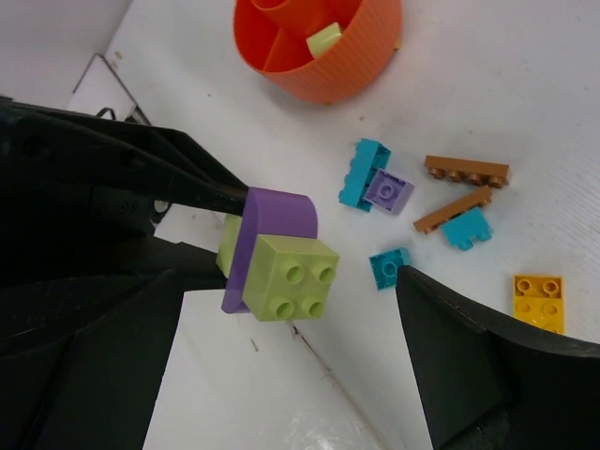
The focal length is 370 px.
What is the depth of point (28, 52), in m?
0.63
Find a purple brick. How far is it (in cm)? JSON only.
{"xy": [388, 191], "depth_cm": 34.2}
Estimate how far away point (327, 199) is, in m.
0.39
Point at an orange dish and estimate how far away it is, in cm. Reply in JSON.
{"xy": [354, 52], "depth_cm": 31.0}
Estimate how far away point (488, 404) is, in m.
0.08
